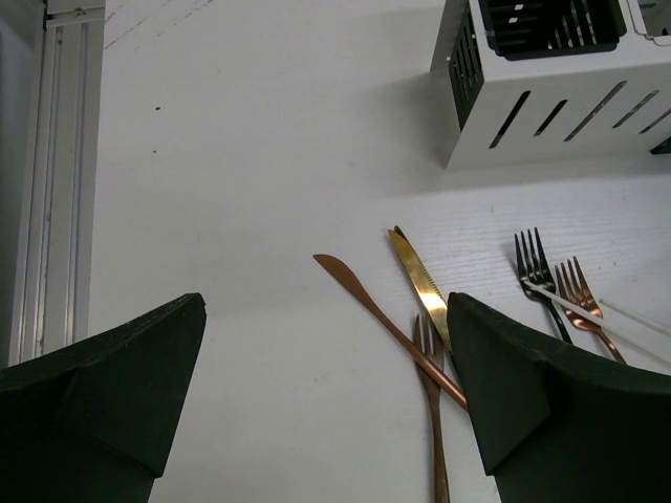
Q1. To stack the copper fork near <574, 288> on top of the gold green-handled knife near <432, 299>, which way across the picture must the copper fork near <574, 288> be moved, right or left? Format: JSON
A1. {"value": "left"}

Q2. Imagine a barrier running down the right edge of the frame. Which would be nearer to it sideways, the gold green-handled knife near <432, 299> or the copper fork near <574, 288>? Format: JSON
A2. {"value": "the copper fork"}

